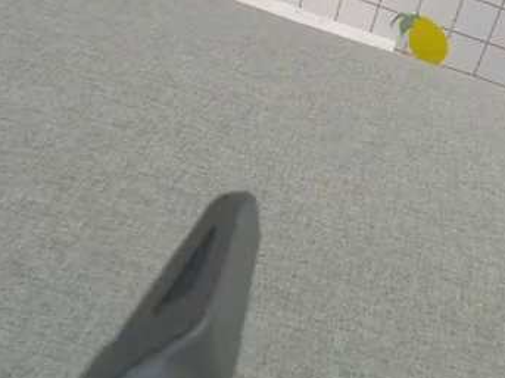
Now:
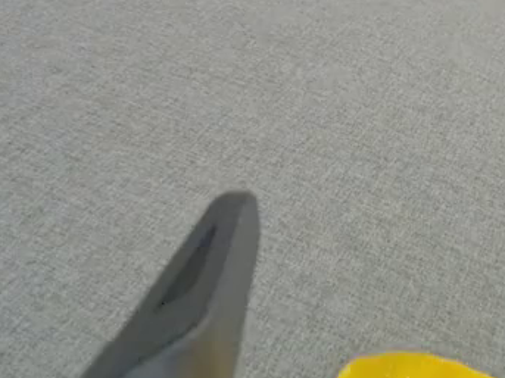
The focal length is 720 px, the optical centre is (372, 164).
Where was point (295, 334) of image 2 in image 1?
out of view
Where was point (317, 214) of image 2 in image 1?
out of view
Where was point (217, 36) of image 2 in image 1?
out of view
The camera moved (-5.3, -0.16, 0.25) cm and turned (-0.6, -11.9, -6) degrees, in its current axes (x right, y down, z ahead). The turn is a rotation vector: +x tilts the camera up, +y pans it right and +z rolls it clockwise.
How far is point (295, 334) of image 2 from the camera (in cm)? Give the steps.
Match in image 1: out of view, so can't triangulate
Depth ≈ 20.1 cm
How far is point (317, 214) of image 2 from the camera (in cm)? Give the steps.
Match in image 1: out of view, so can't triangulate
Depth ≈ 23.7 cm
